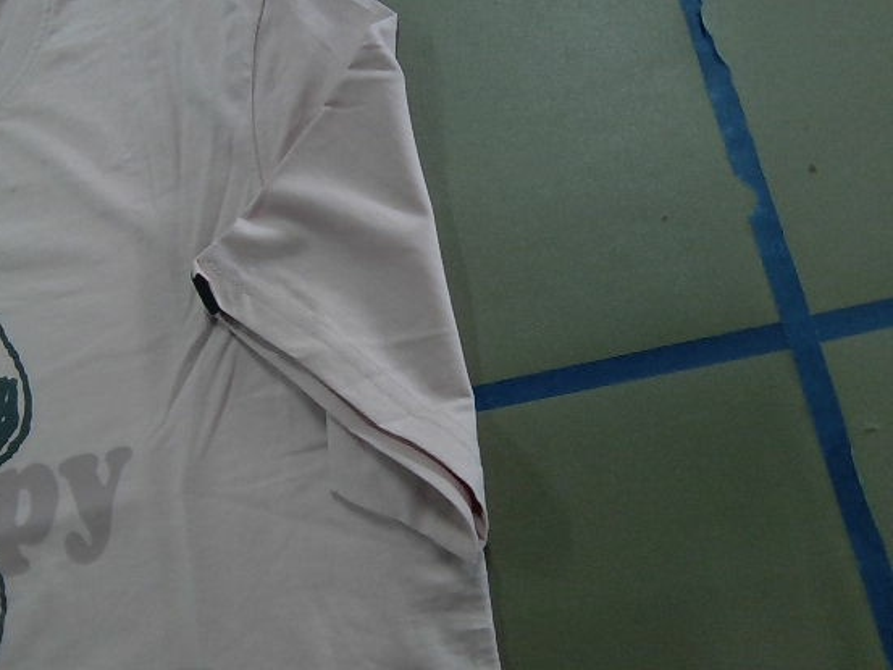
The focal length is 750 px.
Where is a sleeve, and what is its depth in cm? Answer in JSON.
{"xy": [328, 273], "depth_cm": 30.9}
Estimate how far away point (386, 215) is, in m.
0.310
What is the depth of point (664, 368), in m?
0.277
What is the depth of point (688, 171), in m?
0.289
